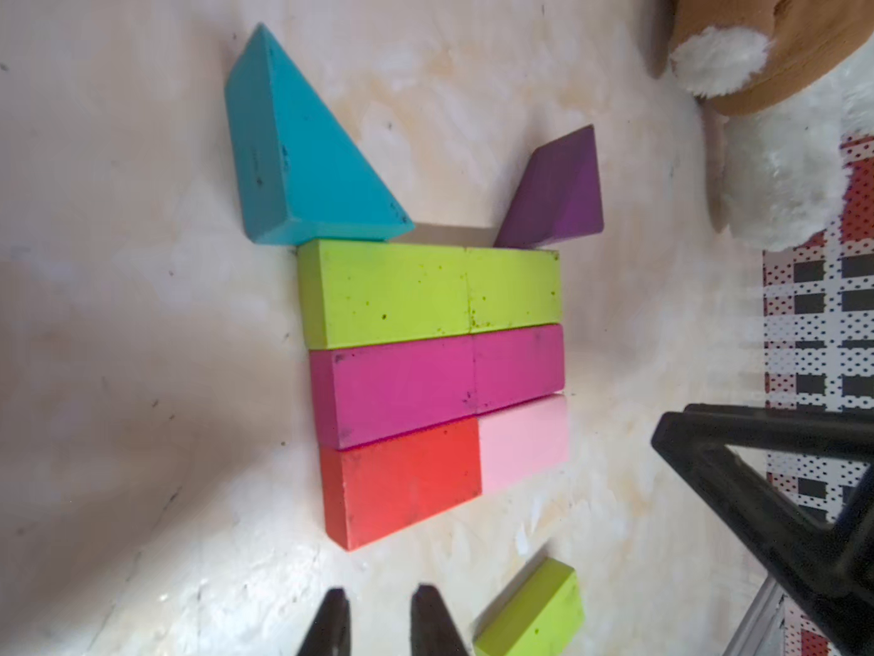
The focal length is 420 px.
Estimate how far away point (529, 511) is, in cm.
20.5
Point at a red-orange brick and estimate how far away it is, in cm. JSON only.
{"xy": [402, 483], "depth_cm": 13.9}
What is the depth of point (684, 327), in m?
0.309
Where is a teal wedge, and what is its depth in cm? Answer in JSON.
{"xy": [290, 149], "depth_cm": 9.7}
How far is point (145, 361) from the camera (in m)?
0.108
